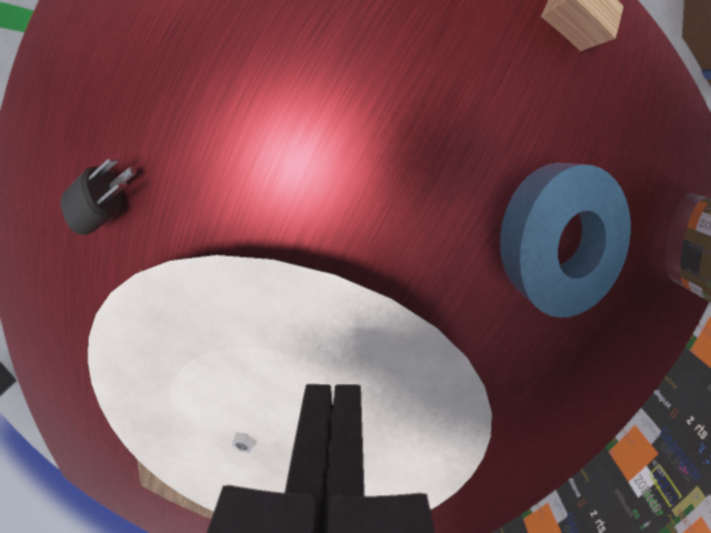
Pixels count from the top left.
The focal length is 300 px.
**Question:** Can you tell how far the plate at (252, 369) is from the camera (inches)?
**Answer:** About 5.7 inches

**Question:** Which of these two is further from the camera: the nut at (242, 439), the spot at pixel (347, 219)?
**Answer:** The nut at (242, 439)

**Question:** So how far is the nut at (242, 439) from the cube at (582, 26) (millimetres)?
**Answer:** About 290 millimetres

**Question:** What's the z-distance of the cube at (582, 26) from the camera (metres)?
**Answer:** About 0.075 metres

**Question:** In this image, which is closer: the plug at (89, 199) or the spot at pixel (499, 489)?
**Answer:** The plug at (89, 199)

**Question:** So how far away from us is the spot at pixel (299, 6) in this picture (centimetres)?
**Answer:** About 9.1 centimetres

